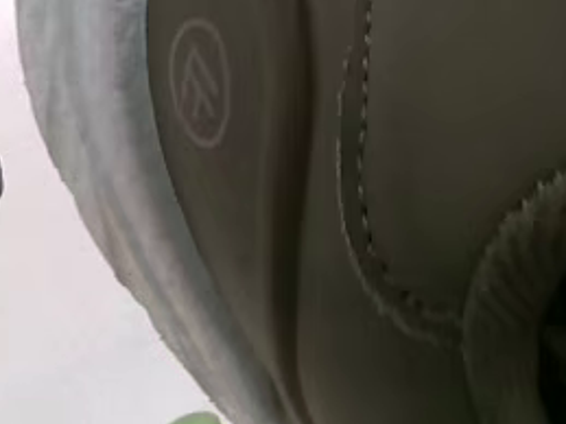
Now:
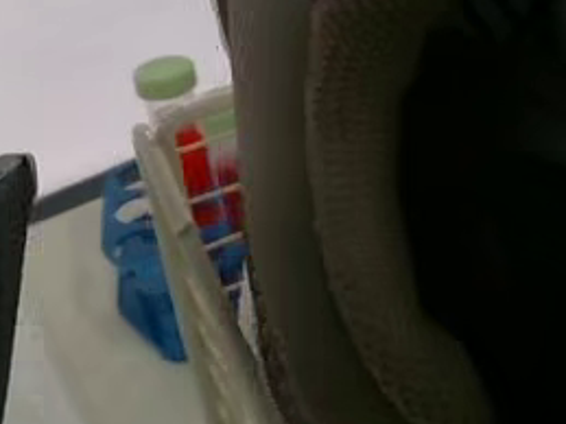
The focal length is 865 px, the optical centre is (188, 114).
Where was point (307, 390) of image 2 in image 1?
on the gripper
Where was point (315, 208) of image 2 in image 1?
on the gripper
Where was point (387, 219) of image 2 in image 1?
on the gripper
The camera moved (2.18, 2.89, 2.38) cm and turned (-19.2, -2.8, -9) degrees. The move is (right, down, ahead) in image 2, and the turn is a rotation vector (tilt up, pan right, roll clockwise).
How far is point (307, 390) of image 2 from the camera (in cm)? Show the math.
Match in image 1: it moves with the camera, so can't triangulate
Depth ≈ 8.6 cm
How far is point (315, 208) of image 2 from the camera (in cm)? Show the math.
Match in image 1: it moves with the camera, so can't triangulate
Depth ≈ 7.1 cm
